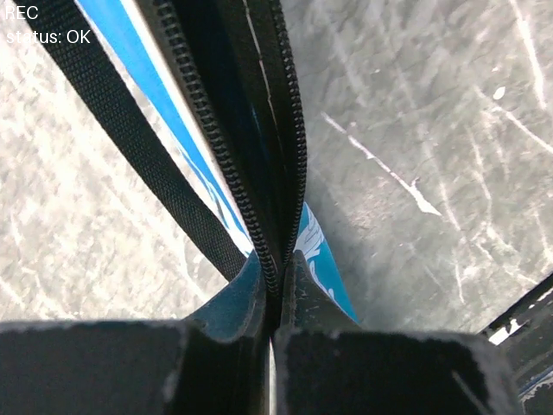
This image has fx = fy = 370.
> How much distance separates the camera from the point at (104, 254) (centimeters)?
30.0 cm.
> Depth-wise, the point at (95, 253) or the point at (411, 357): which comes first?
The point at (411, 357).
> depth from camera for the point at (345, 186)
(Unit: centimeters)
26.5 cm.
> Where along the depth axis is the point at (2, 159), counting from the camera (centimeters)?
28.1 cm.
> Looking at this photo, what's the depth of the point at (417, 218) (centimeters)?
26.9 cm.
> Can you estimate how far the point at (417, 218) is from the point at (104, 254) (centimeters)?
24.2 cm.
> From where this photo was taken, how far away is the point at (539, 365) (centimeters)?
29.8 cm.
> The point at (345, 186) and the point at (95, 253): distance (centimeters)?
20.1 cm.
